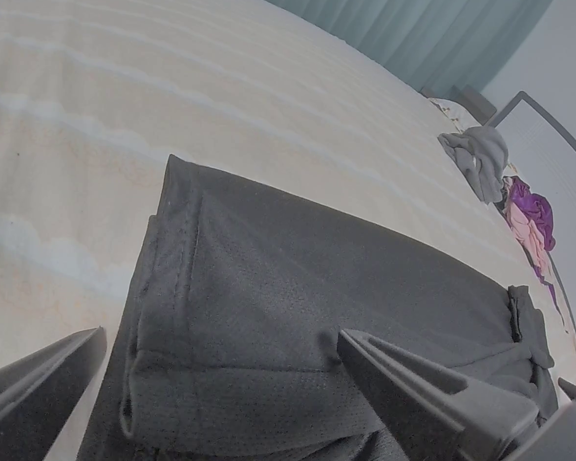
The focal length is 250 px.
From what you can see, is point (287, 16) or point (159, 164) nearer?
point (159, 164)

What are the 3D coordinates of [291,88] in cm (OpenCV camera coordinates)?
(1.0, -16.7, 27.8)

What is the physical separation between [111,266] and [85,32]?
0.246 metres

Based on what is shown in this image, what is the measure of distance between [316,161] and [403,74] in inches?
66.34

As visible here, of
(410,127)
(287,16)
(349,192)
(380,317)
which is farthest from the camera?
(287,16)

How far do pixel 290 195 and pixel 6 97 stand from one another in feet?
0.645

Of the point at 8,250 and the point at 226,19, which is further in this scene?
the point at 226,19

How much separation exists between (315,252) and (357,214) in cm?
7.0

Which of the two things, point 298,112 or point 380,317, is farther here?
point 298,112

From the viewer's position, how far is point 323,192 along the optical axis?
18.8cm

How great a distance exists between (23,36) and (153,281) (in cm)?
26.0

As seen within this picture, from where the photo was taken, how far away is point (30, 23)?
11.6cm

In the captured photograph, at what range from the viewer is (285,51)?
1.240 ft

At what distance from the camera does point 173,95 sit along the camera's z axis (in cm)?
16.1

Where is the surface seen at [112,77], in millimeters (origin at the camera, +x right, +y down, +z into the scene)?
(-124, -115, 137)

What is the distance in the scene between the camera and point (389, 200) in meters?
0.242

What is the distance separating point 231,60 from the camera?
247mm

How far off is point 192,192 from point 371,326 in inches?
4.75

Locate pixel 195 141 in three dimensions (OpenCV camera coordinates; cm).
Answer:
(-5.7, -5.7, 14.8)

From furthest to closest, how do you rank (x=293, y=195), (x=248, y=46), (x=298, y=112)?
1. (x=248, y=46)
2. (x=298, y=112)
3. (x=293, y=195)

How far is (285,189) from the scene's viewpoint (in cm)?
16.7

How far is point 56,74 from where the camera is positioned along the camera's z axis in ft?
0.358

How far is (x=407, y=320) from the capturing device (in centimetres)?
15.6
